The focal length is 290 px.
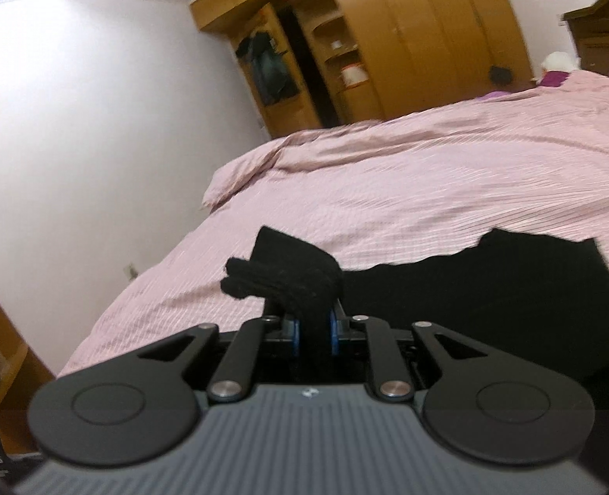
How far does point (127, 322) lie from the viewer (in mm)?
510

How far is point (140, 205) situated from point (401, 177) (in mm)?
1786

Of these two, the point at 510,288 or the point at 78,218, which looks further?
the point at 78,218

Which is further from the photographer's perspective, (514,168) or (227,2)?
(227,2)

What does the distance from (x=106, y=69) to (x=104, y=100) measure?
0.290m

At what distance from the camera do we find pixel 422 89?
2.228 m

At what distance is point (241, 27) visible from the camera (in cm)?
274.4

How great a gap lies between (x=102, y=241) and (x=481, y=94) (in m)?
3.249

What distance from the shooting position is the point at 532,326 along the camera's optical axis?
19.8cm

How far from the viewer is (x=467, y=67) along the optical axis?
1.966m

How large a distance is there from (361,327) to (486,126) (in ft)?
2.996

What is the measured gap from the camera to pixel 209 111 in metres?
2.552

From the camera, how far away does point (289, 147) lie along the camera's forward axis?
1.086m

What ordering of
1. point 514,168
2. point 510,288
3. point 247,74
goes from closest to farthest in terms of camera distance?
point 510,288 → point 514,168 → point 247,74

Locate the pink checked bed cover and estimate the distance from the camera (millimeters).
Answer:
(385, 182), 633 millimeters

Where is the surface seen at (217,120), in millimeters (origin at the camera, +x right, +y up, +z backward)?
(-887, 1281, -2643)

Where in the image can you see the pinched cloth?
(284, 279)

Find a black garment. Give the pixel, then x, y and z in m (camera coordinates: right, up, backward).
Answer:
(482,292), at (0.189, -0.049, -0.266)

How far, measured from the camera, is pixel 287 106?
300.8cm

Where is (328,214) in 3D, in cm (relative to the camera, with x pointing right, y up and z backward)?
(4.9, 6.7, -59.2)
